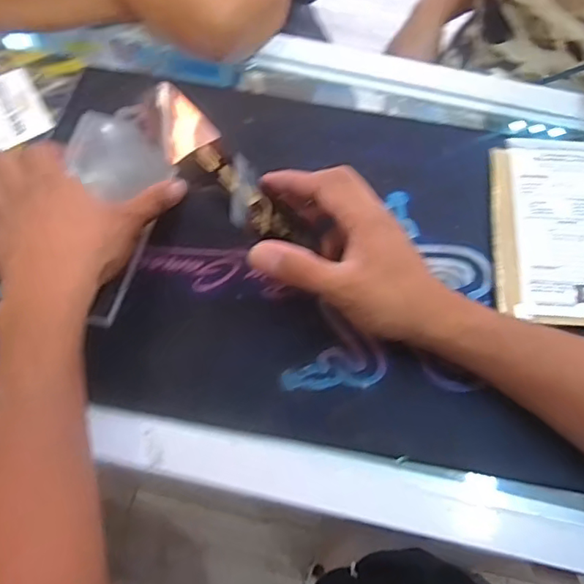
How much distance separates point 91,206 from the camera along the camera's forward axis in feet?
1.371

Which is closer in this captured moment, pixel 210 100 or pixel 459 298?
pixel 459 298

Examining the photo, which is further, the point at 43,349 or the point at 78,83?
the point at 78,83

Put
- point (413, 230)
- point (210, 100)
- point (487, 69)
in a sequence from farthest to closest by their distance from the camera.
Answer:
point (487, 69), point (210, 100), point (413, 230)

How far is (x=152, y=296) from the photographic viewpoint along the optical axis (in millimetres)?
444

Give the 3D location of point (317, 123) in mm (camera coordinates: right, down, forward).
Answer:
(25, -159, 520)

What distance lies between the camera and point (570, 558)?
0.356 metres

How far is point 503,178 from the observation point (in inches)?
18.03

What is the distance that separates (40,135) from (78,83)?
0.065 metres

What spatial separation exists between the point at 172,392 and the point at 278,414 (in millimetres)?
79

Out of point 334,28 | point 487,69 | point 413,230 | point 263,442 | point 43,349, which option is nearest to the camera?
point 43,349

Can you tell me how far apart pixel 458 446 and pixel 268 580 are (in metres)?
1.091

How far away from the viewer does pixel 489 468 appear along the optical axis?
0.390m

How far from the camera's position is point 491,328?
36.0 centimetres

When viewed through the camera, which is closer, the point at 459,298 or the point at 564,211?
the point at 459,298

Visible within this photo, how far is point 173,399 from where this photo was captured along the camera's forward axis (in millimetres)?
417

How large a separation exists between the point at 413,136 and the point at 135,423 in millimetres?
336

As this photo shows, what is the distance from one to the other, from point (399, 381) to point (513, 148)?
0.231m

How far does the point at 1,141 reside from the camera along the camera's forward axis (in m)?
0.506

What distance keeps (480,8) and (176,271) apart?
1.676 feet

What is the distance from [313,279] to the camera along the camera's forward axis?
0.355m

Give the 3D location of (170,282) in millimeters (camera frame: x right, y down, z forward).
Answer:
(-94, -8, 449)

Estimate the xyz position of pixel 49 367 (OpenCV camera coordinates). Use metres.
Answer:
(-0.142, 0.044, 0.348)
